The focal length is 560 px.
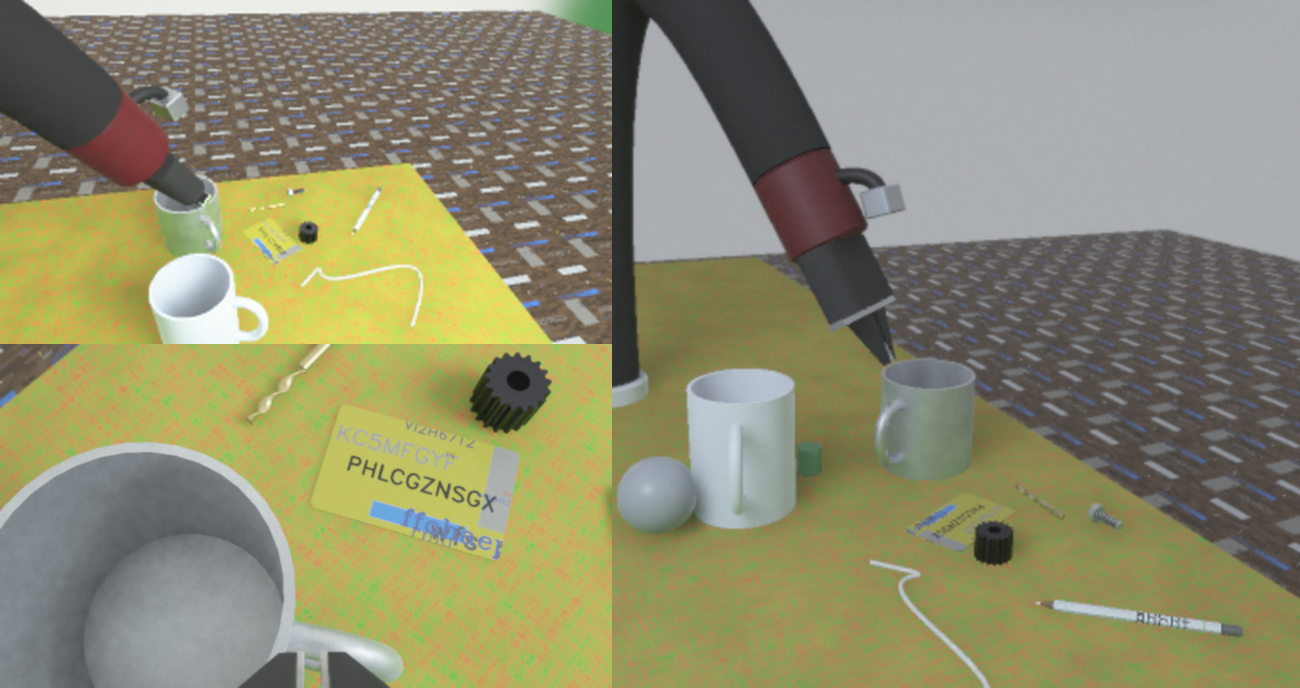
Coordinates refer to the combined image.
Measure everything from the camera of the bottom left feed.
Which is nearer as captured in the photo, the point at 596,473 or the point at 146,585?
the point at 146,585

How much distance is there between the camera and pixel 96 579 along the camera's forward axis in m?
0.224

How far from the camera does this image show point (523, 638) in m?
0.234

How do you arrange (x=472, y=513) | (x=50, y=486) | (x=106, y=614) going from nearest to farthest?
(x=50, y=486) → (x=106, y=614) → (x=472, y=513)

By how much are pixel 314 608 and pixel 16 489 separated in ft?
0.464

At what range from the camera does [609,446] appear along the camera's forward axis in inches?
10.35

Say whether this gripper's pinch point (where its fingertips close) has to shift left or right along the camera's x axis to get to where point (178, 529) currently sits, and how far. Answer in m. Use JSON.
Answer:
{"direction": "left", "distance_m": 0.054}

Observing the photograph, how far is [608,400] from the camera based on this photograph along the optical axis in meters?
0.271

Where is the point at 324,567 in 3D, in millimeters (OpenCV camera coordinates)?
(8, 22, 240)

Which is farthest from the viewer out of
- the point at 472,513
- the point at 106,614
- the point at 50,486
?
the point at 472,513

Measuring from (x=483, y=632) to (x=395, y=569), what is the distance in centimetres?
4.5

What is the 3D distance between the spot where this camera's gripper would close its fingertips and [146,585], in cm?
12.9

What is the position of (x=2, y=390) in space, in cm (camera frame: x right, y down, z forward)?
(-56.7, -23.5, 104.6)

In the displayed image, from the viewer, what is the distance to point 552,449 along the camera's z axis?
0.261 meters

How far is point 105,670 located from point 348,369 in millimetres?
173

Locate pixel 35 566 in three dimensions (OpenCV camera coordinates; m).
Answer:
(-0.085, 0.016, 0.176)

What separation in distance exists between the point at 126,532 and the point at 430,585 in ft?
0.416

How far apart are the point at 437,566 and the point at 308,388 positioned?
0.103m

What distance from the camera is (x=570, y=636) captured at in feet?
0.770

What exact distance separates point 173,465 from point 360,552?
10.4cm

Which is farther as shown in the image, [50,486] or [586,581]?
[586,581]

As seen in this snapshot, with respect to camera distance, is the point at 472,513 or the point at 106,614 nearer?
the point at 106,614

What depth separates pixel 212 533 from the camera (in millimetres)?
234

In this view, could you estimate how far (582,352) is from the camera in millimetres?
279

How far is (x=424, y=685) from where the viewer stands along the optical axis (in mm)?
227

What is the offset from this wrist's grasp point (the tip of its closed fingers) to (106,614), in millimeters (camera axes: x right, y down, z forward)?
(-82, 8, 106)
